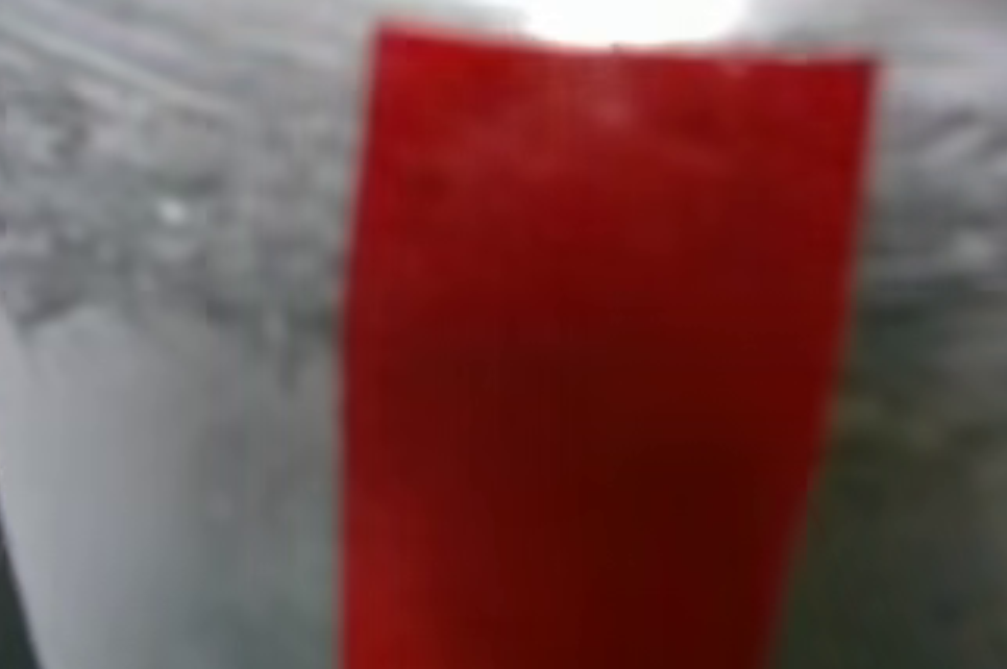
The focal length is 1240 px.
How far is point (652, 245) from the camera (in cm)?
7.1
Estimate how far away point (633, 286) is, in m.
0.07
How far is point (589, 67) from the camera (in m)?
0.08
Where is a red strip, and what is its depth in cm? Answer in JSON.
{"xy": [605, 254], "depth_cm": 7.1}
